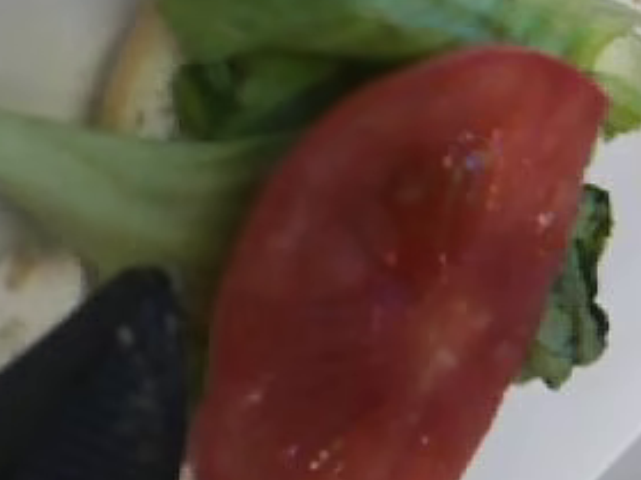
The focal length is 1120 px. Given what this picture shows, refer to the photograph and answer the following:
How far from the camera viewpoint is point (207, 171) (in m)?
0.143

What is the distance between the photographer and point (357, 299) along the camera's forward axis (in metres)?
0.149

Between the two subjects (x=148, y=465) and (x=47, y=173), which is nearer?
(x=148, y=465)

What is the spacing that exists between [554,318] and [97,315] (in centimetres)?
9.6

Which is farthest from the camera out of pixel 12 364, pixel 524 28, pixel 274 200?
pixel 524 28

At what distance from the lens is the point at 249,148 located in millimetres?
144

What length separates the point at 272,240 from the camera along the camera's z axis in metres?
0.139

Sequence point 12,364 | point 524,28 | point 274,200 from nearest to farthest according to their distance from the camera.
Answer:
point 12,364, point 274,200, point 524,28

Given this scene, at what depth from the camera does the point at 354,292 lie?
149 mm

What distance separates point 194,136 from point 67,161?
0.016 m

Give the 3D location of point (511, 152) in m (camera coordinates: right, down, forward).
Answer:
(0.026, -0.012, 0.151)

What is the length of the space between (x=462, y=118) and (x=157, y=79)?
40mm

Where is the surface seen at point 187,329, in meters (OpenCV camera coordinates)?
(-0.017, 0.011, 0.148)

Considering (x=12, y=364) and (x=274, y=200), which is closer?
(x=12, y=364)

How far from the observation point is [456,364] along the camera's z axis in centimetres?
16.4

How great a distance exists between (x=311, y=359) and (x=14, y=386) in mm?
58

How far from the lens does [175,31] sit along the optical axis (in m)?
0.145

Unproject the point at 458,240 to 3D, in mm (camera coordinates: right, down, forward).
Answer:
(19, 0, 154)

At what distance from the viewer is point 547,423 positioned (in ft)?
0.763

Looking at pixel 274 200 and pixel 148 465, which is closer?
pixel 148 465

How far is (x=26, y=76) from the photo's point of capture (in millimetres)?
152

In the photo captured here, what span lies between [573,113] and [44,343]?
0.083 metres
